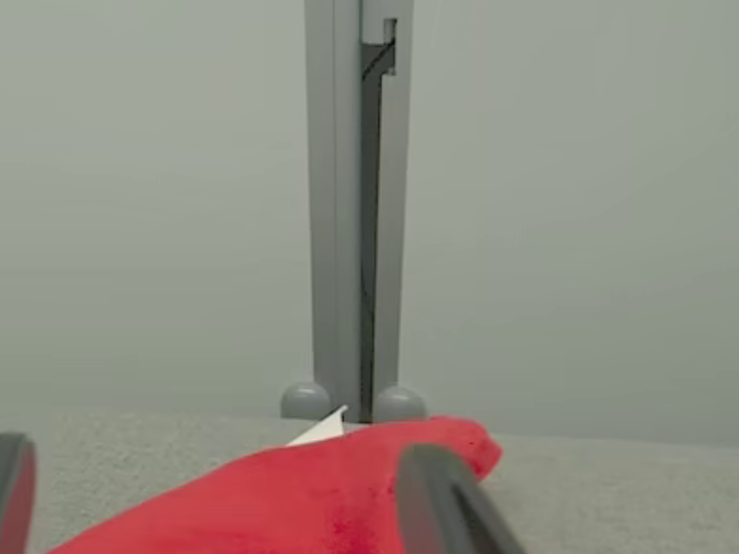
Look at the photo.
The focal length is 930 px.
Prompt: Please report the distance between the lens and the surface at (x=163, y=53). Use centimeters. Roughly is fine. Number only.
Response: 63

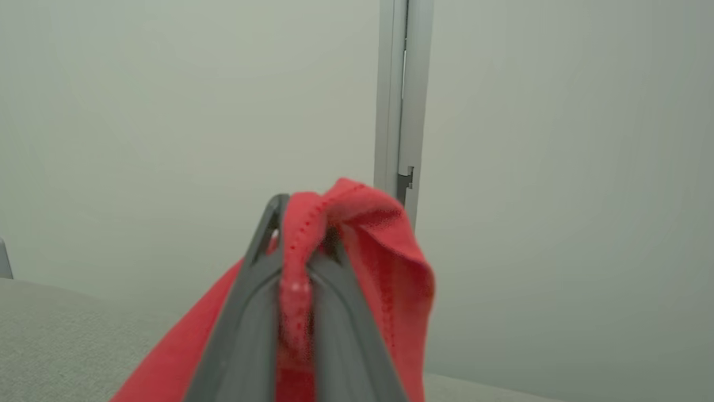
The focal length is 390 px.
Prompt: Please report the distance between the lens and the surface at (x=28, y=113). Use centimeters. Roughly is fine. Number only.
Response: 73

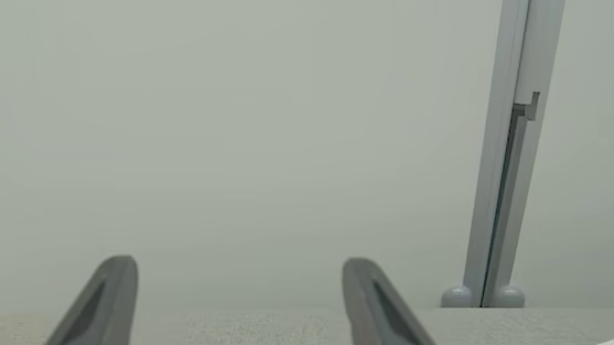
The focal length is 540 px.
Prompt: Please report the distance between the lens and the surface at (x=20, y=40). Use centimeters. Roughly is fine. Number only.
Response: 63

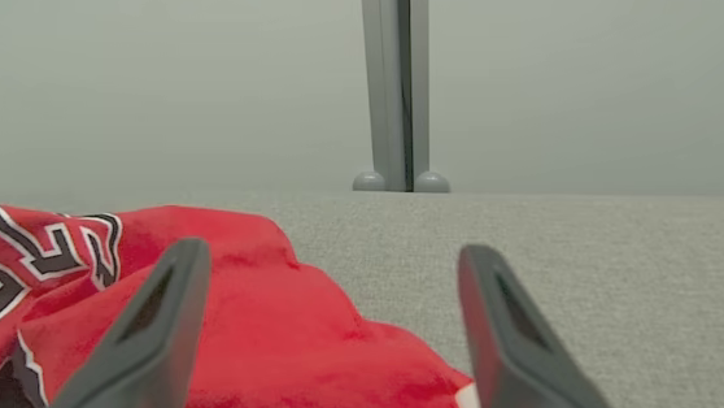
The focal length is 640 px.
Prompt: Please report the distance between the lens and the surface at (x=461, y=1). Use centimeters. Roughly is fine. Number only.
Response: 62

